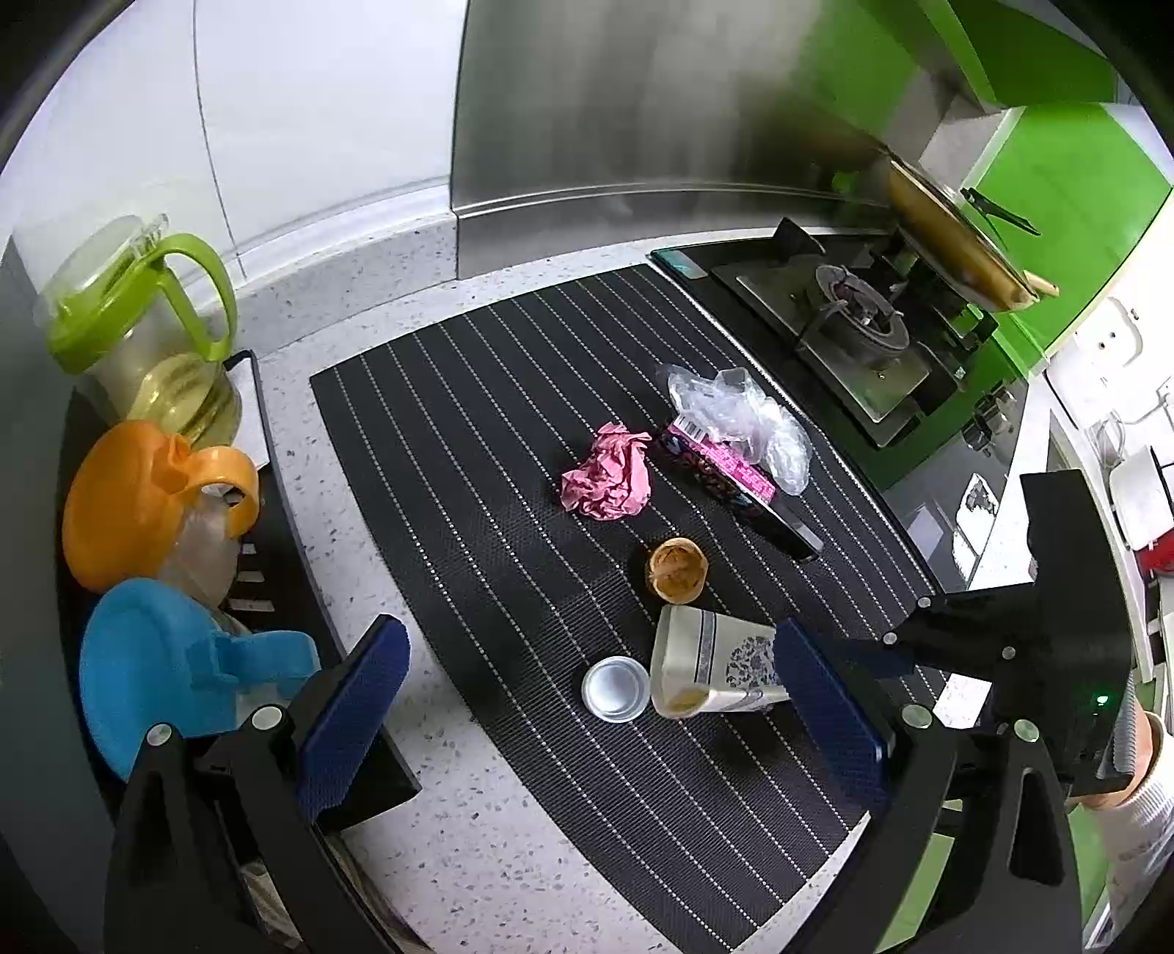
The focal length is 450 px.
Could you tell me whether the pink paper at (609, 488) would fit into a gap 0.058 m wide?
Yes.
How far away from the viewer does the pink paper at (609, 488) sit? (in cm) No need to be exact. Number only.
22
